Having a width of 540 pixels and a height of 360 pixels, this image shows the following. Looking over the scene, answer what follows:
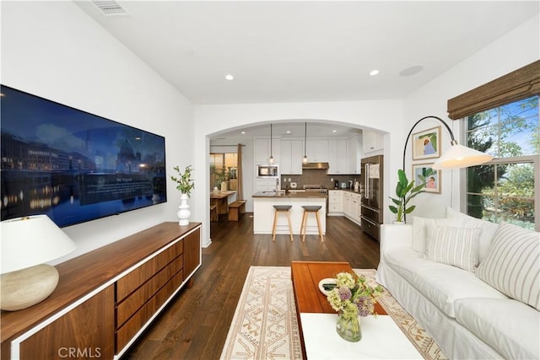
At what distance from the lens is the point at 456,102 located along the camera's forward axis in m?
2.49

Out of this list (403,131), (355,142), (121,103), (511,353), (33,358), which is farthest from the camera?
(355,142)

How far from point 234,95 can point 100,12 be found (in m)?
1.90

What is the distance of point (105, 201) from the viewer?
169 cm

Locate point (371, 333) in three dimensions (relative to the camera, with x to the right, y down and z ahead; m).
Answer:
(0.62, 0.93, 1.17)

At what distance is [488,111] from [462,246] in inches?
66.9

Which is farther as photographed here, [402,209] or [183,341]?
[402,209]

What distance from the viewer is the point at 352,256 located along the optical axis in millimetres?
3326

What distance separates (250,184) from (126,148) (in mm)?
5401

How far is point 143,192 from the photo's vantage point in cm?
214

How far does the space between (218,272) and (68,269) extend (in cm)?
171

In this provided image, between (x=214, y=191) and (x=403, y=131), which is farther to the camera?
(x=214, y=191)

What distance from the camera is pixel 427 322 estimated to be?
1.67 m

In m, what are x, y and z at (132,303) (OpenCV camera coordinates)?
(-1.04, 0.93, 1.45)

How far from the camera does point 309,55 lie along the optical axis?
88.4 inches

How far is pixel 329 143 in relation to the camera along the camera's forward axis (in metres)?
6.88

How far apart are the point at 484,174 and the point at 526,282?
1.52 meters

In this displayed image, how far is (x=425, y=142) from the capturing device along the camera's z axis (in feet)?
10.1

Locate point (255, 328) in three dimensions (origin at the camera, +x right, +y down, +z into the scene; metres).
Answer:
(-0.13, 1.36, 1.76)

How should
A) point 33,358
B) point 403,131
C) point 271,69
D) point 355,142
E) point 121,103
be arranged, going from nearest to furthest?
point 33,358, point 121,103, point 271,69, point 403,131, point 355,142

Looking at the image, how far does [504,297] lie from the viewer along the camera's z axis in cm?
139

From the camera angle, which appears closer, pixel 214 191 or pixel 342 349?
pixel 342 349

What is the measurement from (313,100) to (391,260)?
2.83 m
